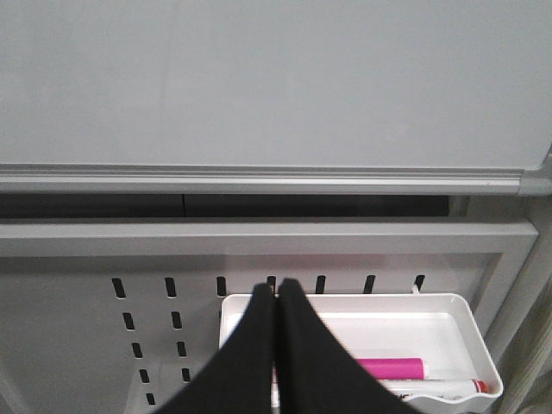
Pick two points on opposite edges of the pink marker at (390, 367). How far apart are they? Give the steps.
Real span ≈ 1.5 cm
Opposite edges: (390, 358), (390, 379)
Span in pixels = 379 - 358 = 21 px
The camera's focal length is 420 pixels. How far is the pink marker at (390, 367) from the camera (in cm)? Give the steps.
Distance = focal length · real span / span in pixels = 420 · 1.5 / 21 = 30.0 cm
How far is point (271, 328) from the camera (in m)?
0.09
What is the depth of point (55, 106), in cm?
24.4
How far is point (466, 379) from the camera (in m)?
0.31
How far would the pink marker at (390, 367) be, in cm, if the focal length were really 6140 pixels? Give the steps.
Distance = focal length · real span / span in pixels = 6140 · 1.5 / 21 = 438.6 cm
